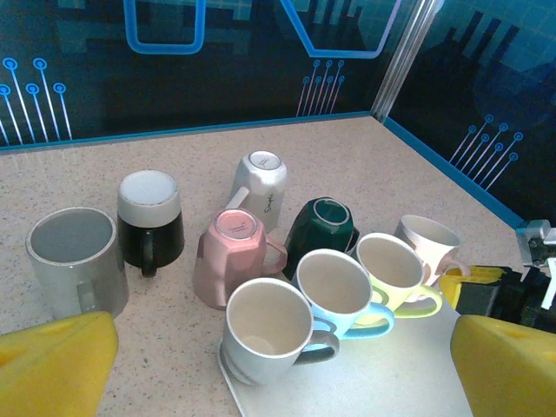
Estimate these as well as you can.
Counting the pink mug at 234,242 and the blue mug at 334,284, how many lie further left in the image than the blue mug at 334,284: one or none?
one
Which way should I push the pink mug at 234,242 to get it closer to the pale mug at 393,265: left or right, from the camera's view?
right
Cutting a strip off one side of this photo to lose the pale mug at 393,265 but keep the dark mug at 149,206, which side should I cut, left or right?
right
